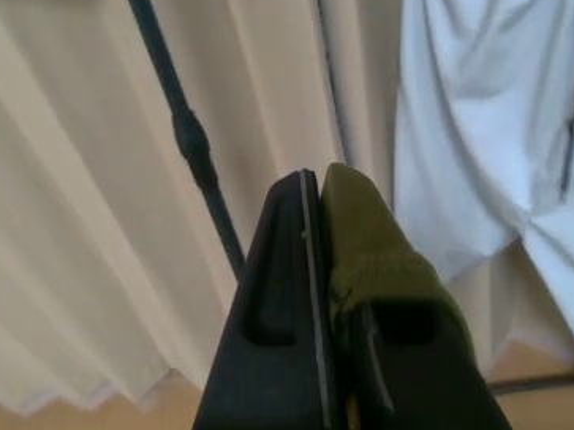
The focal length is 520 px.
> When you look at this photo, can you tell me which of the two, point column 62, row 347 or point column 541, row 48, is positioned farther away from the camera that took it?
point column 62, row 347
> delta depth point column 549, row 256 vs point column 533, row 92 in inches? Round it. Leave out the unit.
4
> Work out whether point column 60, row 272 or point column 354, row 184 is the more distant one.
point column 60, row 272
> In this picture, how far from the camera is point column 519, row 271 in inches? Round it. Leave out the unit.
40
> How far from point column 549, row 256 is point column 541, row 48 in inches? Round it. Leave out the unit.
11
> Estimate, in the real 3D scene, the distance from point column 533, row 92 to point column 60, row 272. (in inches) Round it. Leave out the unit.
33
